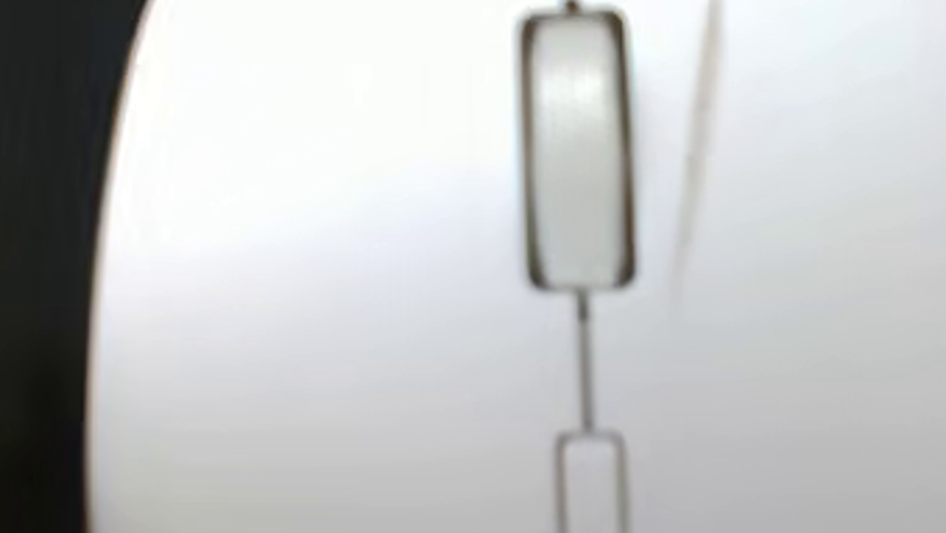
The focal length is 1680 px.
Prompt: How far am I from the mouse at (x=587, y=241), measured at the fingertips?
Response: 1.2 in away.

